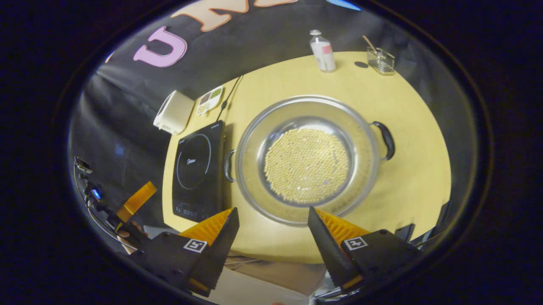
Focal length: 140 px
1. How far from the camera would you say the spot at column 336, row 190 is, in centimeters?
Around 25.0 centimeters.
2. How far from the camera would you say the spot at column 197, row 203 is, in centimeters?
Around 34.1 centimeters.
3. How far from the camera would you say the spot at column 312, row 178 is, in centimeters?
Around 28.2 centimeters.
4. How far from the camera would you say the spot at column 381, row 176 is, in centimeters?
Around 22.1 centimeters.
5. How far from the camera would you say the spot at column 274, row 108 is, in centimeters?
Around 30.4 centimeters.
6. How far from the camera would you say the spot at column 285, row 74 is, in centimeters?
Around 44.5 centimeters.
